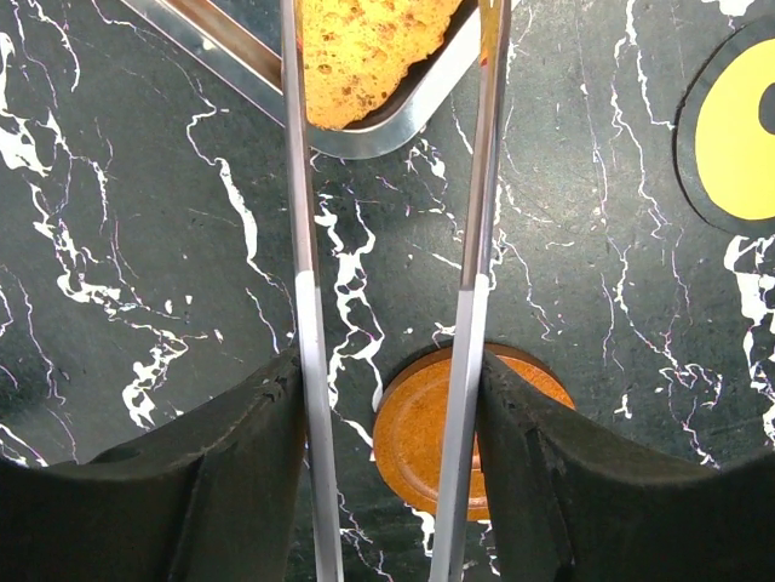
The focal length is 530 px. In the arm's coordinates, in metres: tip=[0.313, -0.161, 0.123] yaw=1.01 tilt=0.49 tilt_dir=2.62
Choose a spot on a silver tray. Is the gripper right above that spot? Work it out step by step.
Silver tray: pixel (224, 30)
Spot straight below the gripper: (398, 248)
Error right in the image ≈ -0.070 m
Error up in the image ≈ 0.092 m
Image right, in the arm's axes = (cos(yaw), sin(yaw)) = (cos(1.01), sin(1.01)) = (0.532, 0.847)
Image up, in the arm's axes = (-sin(yaw), cos(yaw)) = (-0.847, 0.532)
Move = error right × image right + error up × image up = -0.070 × (0.532, 0.847) + 0.092 × (-0.847, 0.532) = (-0.115, -0.010) m
New position = tip + move = (0.313, -0.161) + (-0.115, -0.010) = (0.198, -0.171) m
Length of the move = √((-0.115)² + (-0.010)²) = 0.115 m
Lined up (within 0.02 m)? 0.115 ≥ 0.02, so no
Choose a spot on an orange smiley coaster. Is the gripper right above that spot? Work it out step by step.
Orange smiley coaster: pixel (413, 405)
Spot straight below the gripper: (398, 248)
Error right in the image ≈ 0.008 m
Error up in the image ≈ -0.082 m
Image right, in the arm's axes = (cos(yaw), sin(yaw)) = (cos(1.01), sin(1.01)) = (0.532, 0.847)
Image up, in the arm's axes = (-sin(yaw), cos(yaw)) = (-0.847, 0.532)
Move = error right × image right + error up × image up = 0.008 × (0.532, 0.847) + (-0.082) × (-0.847, 0.532) = (0.074, -0.037) m
New position = tip + move = (0.313, -0.161) + (0.074, -0.037) = (0.387, -0.198) m
Length of the move = √(0.074² + (-0.037)²) = 0.083 m
Lined up (within 0.02 m)? 0.083 ≥ 0.02, so no
